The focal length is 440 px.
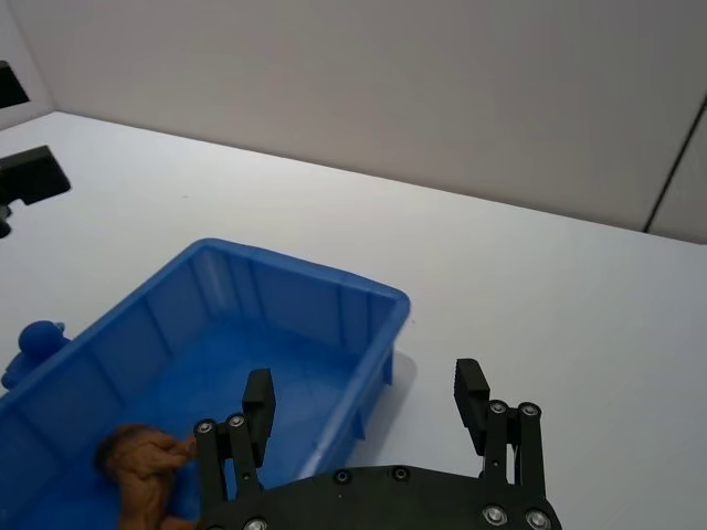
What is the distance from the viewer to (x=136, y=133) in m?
0.69

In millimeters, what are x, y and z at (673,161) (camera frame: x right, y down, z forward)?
(301, -97, 403)

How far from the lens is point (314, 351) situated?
33.8 cm

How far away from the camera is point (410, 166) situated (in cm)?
53.8

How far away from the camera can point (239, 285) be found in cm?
35.0

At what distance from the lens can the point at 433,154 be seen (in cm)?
51.4

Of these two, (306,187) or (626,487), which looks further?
(306,187)

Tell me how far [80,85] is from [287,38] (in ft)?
1.42

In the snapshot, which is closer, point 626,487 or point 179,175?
point 626,487

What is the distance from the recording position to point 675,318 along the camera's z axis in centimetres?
35.3

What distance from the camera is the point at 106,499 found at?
0.843 feet

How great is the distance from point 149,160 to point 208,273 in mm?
352

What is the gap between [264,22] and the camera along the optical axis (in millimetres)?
510

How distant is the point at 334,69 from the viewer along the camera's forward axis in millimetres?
507

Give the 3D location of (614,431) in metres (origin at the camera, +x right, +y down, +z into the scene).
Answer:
(0.172, 0.108, 0.282)

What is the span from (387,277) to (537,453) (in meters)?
0.28

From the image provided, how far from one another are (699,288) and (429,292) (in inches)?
9.27

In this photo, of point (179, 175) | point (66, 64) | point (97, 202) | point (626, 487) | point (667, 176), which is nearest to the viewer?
point (626, 487)

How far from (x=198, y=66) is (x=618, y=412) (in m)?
0.61

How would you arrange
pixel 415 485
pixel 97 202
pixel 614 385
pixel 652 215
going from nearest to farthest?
1. pixel 415 485
2. pixel 614 385
3. pixel 652 215
4. pixel 97 202

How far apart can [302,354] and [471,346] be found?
0.435 ft

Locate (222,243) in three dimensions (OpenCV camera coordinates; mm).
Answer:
(-100, -17, 338)

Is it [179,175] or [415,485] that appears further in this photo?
[179,175]
